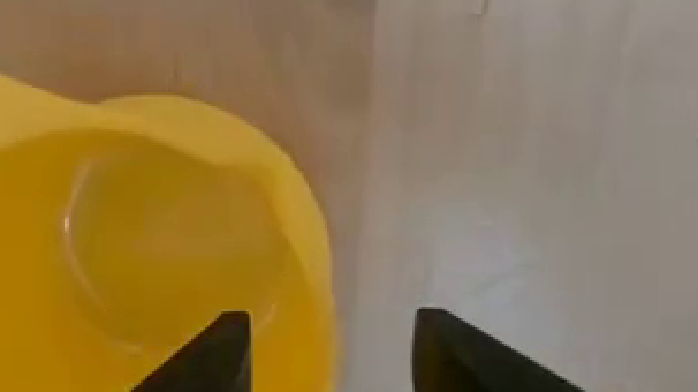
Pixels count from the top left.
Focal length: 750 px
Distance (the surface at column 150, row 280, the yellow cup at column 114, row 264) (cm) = 0.9
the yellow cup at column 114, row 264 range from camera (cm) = 16.4
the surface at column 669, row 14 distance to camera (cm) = 15.0
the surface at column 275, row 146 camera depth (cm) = 15.3
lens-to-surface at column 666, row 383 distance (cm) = 17.4
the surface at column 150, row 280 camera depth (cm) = 16.4
